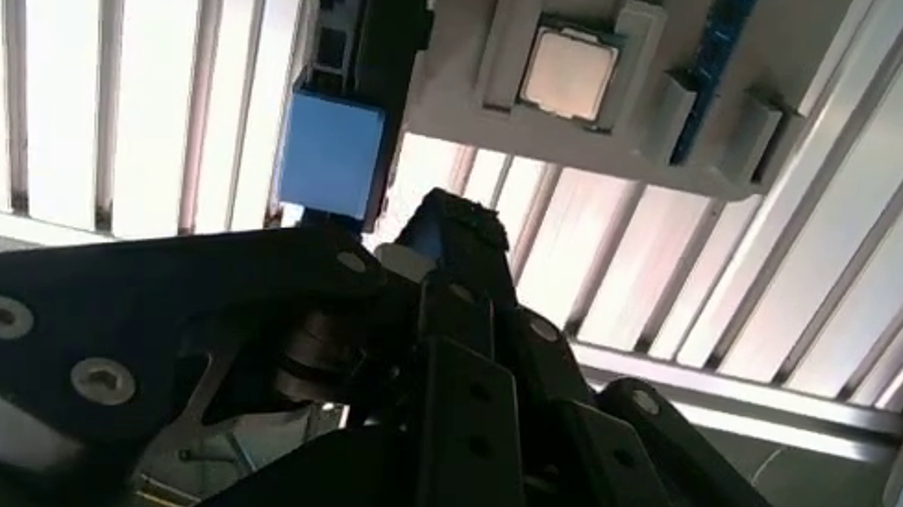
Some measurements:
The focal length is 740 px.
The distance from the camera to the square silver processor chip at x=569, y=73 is 11.5 in.
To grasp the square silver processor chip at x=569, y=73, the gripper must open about 1.2 in.
